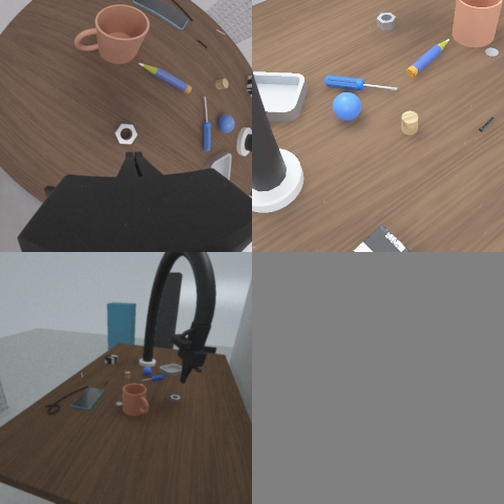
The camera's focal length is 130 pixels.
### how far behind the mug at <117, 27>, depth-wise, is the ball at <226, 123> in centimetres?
3.3 cm

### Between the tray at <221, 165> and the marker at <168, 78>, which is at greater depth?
the tray

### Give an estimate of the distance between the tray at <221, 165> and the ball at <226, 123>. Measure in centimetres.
12.7 cm

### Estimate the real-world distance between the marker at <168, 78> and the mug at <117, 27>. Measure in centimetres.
13.9 cm

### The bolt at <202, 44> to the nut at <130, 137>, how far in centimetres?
29.6 cm

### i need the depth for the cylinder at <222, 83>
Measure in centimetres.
22.5 cm

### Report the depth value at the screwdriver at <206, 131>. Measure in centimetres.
23.2 cm

